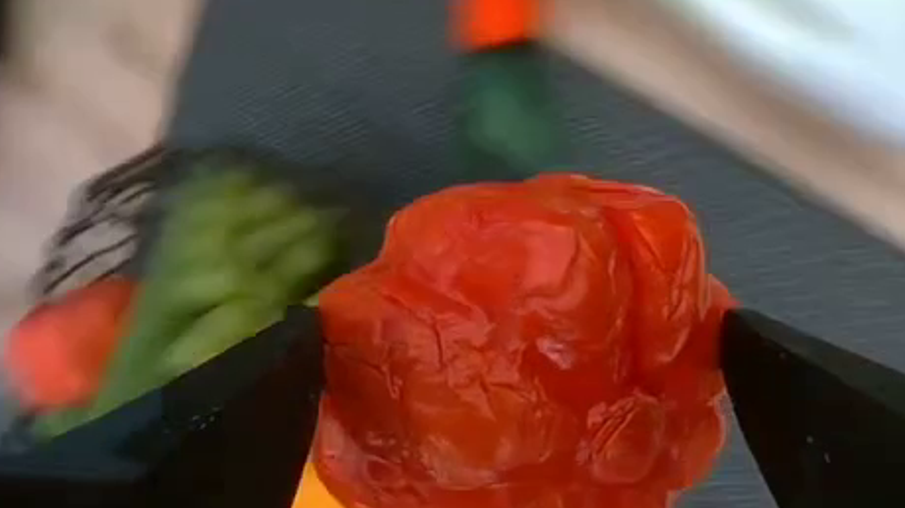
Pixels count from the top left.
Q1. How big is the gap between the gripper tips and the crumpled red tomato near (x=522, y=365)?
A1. approx. 13 mm

